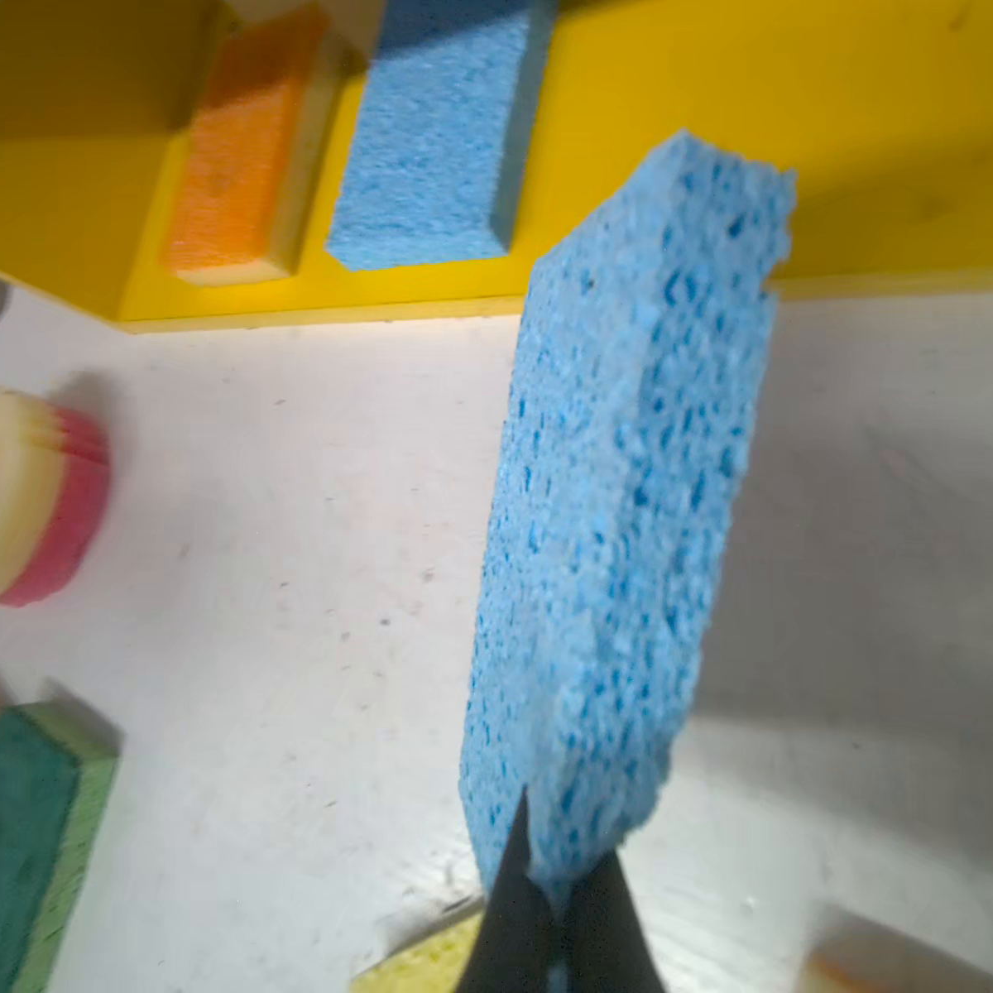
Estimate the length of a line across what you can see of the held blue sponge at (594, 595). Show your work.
Actual size ≈ 8.6 cm
Edges: (538, 884), (685, 132)
Size in the image = sqrt((685 - 538)^2 + (884 - 132)^2) = 766 px
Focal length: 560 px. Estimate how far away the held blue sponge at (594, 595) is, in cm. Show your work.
Depth = focal length * actual size / size in the image = 560 * 8.6 / 766 = 6.3 cm
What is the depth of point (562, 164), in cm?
19.8
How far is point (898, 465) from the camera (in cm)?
14.8
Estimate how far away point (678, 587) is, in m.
0.067
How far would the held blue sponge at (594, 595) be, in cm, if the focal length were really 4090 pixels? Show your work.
Depth = focal length * actual size / size in the image = 4090 * 8.6 / 766 = 45.9 cm
